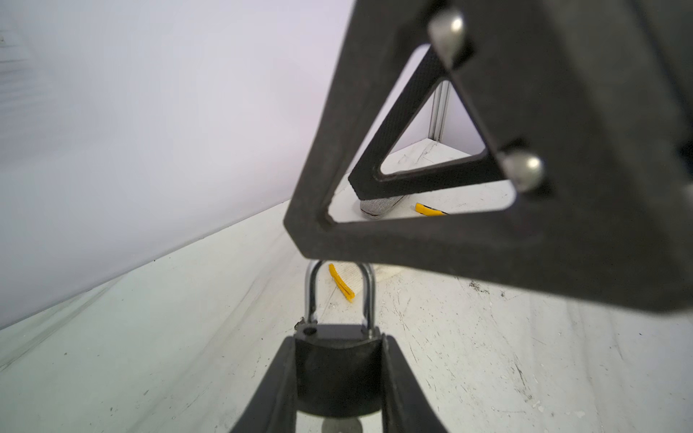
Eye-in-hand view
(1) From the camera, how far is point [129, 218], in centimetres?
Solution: Approx. 42.5 centimetres
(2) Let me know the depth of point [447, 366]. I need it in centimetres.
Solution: Approx. 28.6 centimetres
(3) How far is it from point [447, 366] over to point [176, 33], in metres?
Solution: Approx. 0.555 metres
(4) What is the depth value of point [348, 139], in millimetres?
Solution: Approx. 54 millimetres
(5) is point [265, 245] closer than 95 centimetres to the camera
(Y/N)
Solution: Y
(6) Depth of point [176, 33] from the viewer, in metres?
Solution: Approx. 0.355 metres
